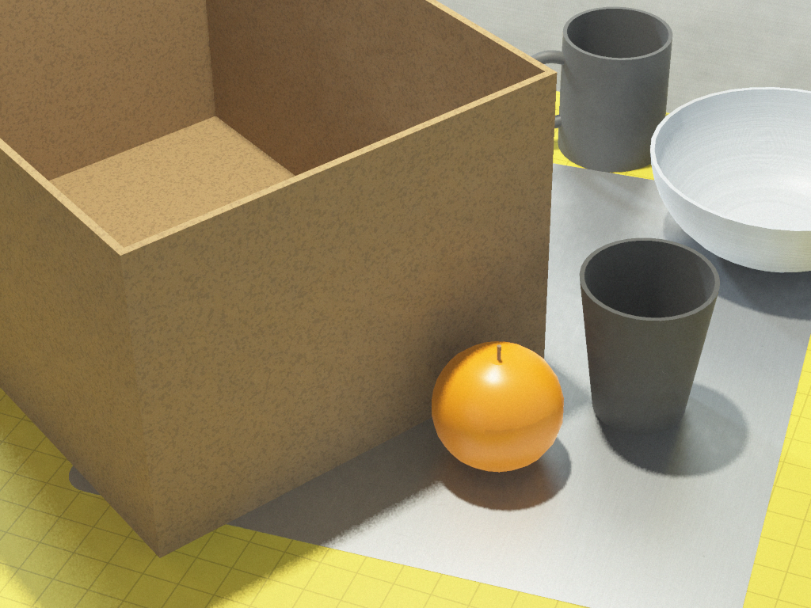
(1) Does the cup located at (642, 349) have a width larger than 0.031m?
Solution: Yep
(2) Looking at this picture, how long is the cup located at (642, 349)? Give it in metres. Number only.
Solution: 0.12
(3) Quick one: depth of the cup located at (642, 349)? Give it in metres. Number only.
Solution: 1.11
